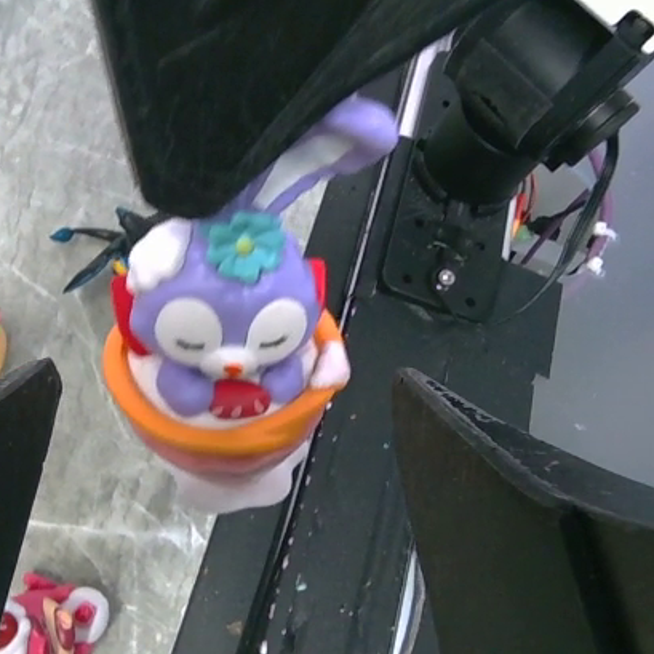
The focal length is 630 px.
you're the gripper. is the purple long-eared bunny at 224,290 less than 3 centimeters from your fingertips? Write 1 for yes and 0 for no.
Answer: 0
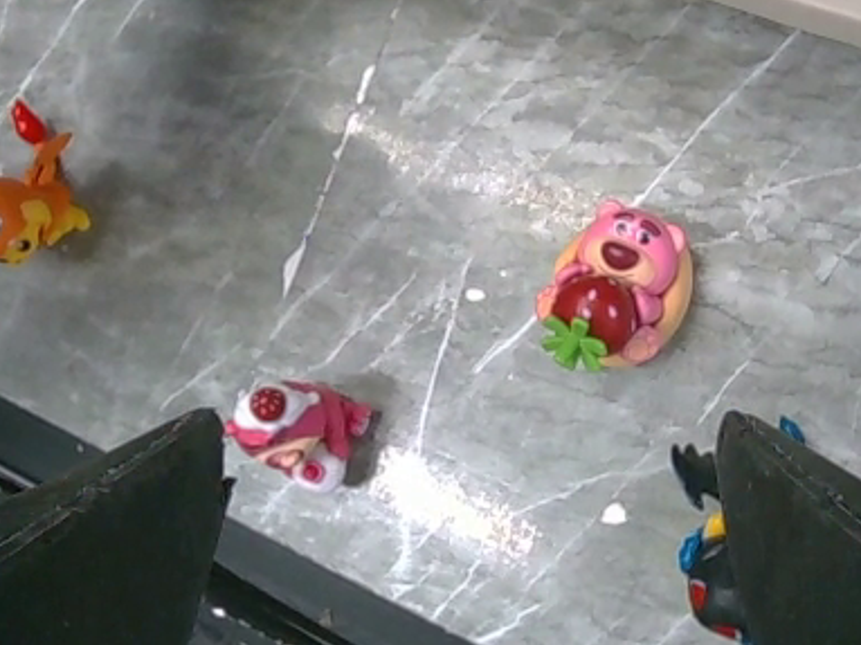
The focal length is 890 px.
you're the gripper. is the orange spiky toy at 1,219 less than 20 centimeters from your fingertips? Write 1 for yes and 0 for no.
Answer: 0
